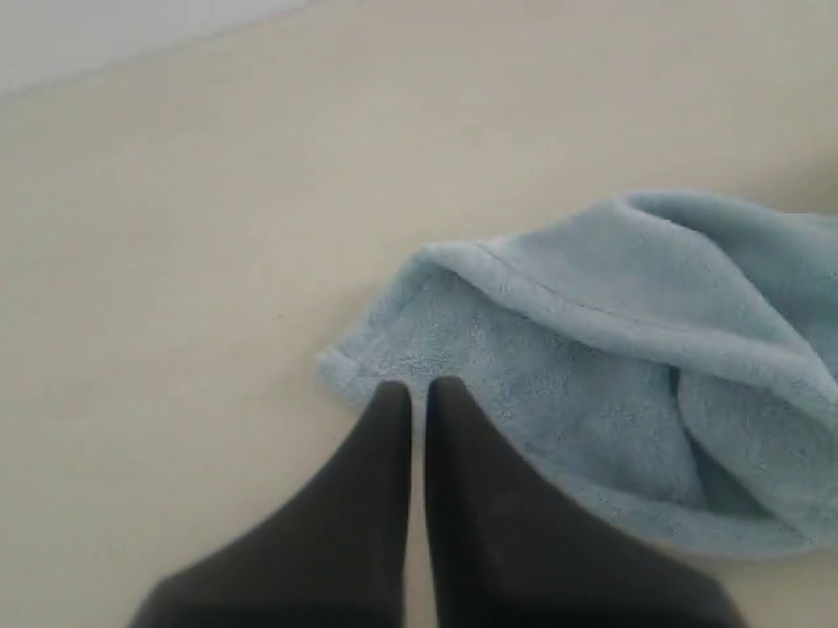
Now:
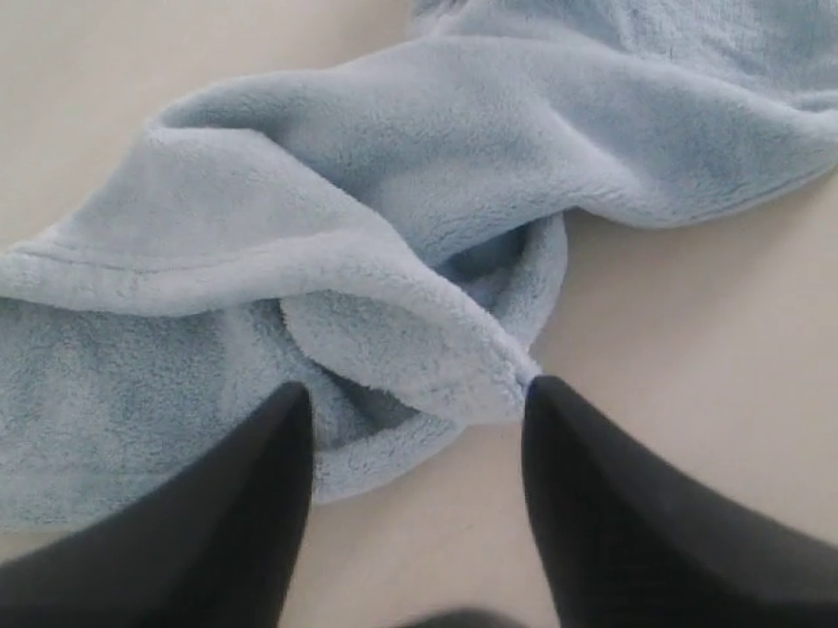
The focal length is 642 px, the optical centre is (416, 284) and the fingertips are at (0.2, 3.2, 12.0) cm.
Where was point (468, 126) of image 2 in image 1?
out of view
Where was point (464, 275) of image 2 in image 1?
out of view
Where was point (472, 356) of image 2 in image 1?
out of view
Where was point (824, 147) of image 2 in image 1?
out of view
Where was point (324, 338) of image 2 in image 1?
[716, 421]
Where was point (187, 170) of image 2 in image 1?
[643, 246]
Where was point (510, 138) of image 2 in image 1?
out of view
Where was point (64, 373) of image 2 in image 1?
[472, 344]
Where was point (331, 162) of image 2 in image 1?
[772, 287]
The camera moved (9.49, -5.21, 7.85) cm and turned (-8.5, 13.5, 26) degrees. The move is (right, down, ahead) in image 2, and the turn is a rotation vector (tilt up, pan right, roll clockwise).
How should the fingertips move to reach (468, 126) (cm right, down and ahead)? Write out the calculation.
In image 1: out of view, so can't triangulate
Depth by eye ≈ 22.2 cm
Right of the camera = (x - centre x) × depth / focal length = (468 - 416) × 22.2 / 642 = 1.8 cm
Down from the camera = (y - centre y) × depth / focal length = (126 - 284) × 22.2 / 642 = -5.5 cm
From the fingertips = (right, down, depth) - fingertips = (1.8, -5.5, 22.2) - (0.2, 3.2, 12.0) = (1.6, -8.7, 10.2) cm
Between the fingers? no
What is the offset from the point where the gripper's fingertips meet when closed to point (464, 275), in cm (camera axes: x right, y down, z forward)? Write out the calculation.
In image 1: out of view, so can't triangulate
Depth by eye ≈ 24.0 cm
Right of the camera = (x - centre x) × depth / focal length = (464 - 416) × 24.0 / 642 = 1.8 cm
Down from the camera = (y - centre y) × depth / focal length = (275 - 284) × 24.0 / 642 = -0.3 cm
From the fingertips = (right, down, depth) - fingertips = (1.8, -0.3, 24.0) - (0.2, 3.2, 12.0) = (1.6, -3.5, 12.0) cm
Between the fingers? no
